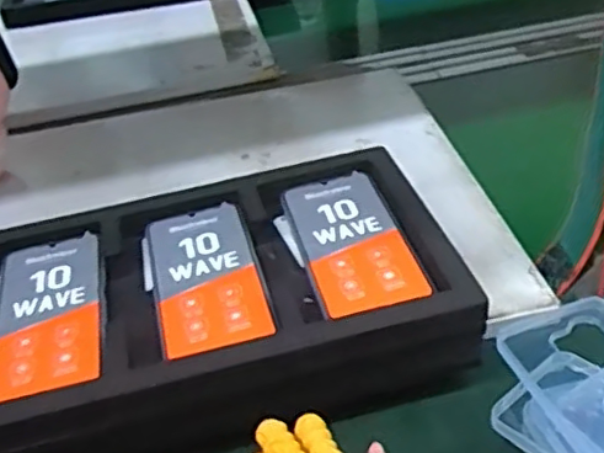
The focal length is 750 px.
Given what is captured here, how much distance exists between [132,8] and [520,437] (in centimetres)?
101.7

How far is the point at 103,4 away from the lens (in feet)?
4.14

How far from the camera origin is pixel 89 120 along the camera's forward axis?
97.5cm

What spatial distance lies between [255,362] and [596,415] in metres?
0.21

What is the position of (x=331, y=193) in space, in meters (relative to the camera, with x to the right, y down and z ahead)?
(0.025, -0.027, 0.621)

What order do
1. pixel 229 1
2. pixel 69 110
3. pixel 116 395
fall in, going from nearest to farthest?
pixel 116 395 → pixel 69 110 → pixel 229 1

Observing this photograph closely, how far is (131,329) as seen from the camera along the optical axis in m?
0.52

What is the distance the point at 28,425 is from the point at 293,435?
0.529 feet

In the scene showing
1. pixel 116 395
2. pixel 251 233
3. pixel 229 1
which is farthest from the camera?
pixel 229 1

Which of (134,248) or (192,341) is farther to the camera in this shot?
(134,248)

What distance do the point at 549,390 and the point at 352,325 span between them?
5.18 inches

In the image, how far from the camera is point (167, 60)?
1.06 meters

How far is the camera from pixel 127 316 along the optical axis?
53.6cm

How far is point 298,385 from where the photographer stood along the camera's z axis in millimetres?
502

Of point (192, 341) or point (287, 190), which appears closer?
point (192, 341)

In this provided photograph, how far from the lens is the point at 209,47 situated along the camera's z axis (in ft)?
3.54

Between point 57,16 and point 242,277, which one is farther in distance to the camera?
point 57,16

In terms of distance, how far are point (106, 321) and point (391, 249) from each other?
0.698ft

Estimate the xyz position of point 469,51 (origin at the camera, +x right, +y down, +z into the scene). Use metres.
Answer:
(0.230, -0.240, 1.019)

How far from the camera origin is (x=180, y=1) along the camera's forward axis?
4.046 feet

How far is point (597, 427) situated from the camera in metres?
0.45

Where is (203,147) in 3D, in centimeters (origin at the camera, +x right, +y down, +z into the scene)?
(-11.5, -9.3, 88.1)

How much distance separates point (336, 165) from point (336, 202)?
0.05 m
